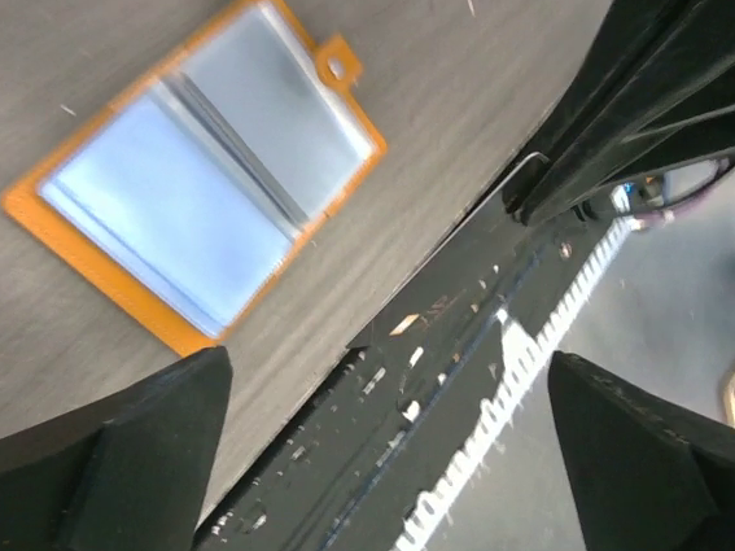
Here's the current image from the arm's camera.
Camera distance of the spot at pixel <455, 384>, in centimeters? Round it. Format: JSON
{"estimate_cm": 36}
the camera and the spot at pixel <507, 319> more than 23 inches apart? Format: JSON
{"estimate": false}
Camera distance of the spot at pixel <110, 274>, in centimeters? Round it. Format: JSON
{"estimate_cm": 24}
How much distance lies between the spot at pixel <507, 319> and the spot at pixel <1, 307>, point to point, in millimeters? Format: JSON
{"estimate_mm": 291}
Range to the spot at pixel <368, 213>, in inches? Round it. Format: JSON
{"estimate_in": 13}
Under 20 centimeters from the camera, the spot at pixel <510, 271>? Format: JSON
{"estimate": false}
